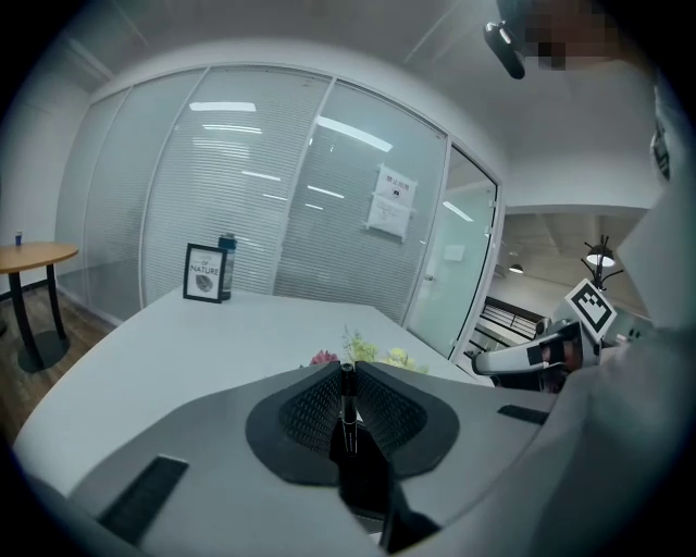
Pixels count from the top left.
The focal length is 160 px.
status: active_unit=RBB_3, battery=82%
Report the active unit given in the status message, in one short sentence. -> The active unit is RBB_3.
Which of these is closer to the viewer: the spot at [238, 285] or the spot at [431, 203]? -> the spot at [238, 285]
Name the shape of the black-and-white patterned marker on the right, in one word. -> Square
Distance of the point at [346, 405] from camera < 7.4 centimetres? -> no
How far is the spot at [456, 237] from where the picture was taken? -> approximately 167.1 centimetres
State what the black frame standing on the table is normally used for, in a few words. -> Displaying a picture or print
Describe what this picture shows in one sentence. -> A wide-angle view past a dark gripper shows a white table with a framed print, a bottle and some flowers on it, in front of a glass partition wall with blinds.
